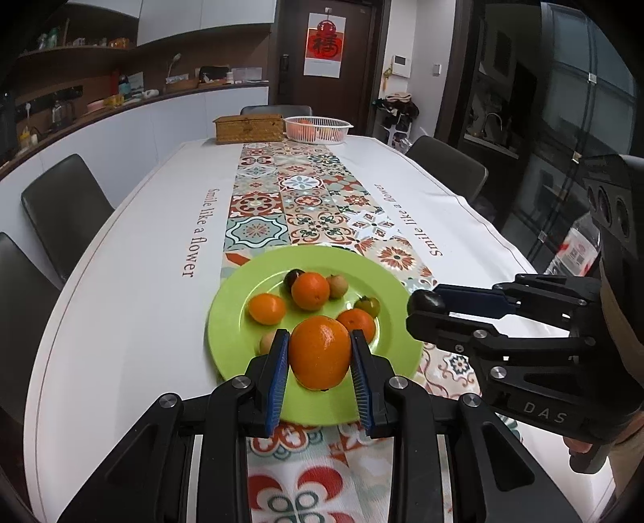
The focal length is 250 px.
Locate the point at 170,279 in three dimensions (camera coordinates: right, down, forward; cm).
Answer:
(-19.7, 0.8, 28.6)

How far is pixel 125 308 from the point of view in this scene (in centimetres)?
24.1

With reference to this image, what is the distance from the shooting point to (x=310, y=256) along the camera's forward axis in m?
0.31

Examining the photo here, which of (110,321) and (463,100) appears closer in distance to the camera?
(110,321)

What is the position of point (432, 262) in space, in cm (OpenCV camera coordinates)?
(17.7, -1.6, 35.8)

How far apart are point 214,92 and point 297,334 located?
6.205ft

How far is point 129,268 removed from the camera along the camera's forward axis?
292 mm

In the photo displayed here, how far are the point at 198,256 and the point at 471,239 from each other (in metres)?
0.49

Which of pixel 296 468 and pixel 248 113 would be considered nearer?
pixel 296 468

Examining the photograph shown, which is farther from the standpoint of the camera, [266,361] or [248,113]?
[248,113]

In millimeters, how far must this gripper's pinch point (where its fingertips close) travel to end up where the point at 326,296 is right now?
124

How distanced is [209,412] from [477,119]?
3.09m

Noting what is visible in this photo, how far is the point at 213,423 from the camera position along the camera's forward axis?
0.187 ft

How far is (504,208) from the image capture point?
3.861 feet

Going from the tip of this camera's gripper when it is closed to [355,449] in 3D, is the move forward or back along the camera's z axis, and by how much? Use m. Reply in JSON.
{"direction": "forward", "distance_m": 0.036}

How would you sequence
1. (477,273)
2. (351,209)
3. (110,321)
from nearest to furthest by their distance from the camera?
(110,321), (477,273), (351,209)

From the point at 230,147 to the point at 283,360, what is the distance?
2.861 feet

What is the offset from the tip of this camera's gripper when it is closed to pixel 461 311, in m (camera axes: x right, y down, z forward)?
(0.094, -0.010, 0.012)

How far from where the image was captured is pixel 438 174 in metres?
0.68

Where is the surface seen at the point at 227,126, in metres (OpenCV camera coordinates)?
(-0.333, -0.535, 0.741)

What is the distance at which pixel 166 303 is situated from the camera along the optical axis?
0.26 m

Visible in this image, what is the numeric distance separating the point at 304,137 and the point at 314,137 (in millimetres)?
35

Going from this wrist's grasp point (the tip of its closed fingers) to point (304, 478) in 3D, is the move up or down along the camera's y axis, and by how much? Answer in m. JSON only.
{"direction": "down", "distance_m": 0.127}

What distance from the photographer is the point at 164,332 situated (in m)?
0.23

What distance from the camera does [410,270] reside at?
33.9 centimetres

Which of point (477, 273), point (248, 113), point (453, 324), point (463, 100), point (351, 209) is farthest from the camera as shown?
point (463, 100)

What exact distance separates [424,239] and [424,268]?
8.5 centimetres
